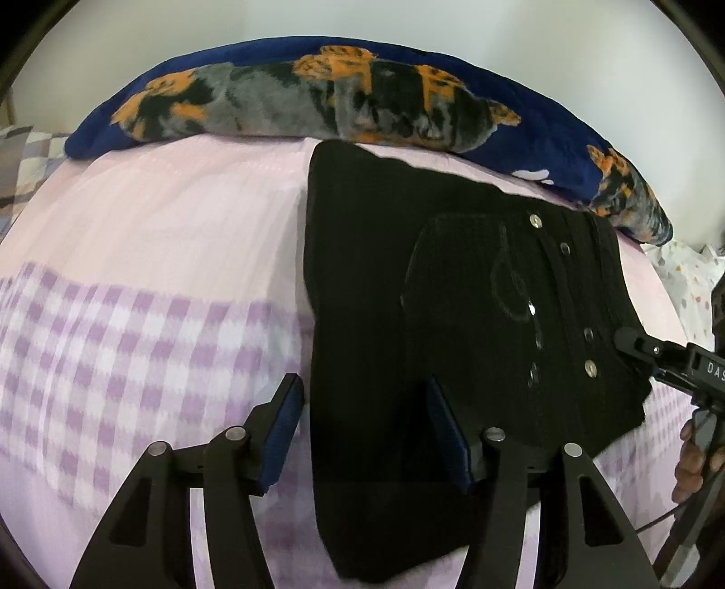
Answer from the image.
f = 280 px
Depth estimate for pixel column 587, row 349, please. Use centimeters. 13.6 cm
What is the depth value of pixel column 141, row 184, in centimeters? 16.2 cm
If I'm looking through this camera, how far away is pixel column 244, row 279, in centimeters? 14.5 cm
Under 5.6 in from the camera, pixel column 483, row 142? no
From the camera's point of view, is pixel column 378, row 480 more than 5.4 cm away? yes
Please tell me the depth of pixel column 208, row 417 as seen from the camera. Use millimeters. 107 mm
